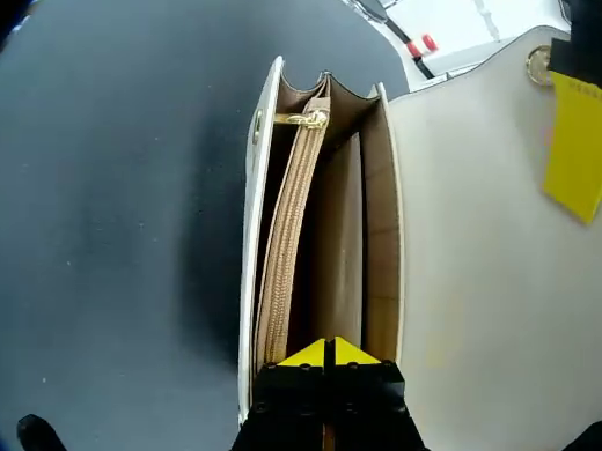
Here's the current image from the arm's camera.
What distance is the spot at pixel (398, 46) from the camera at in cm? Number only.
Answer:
228.9
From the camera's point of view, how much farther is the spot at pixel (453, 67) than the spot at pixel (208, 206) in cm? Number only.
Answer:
215.0
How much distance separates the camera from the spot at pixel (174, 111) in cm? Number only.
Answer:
17.1
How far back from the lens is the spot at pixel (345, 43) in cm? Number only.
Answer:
33.0
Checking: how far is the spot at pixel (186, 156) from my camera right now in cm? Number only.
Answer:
17.9
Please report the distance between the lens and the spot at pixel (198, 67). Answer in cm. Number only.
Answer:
18.3
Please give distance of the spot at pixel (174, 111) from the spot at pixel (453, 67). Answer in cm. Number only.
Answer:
368.4
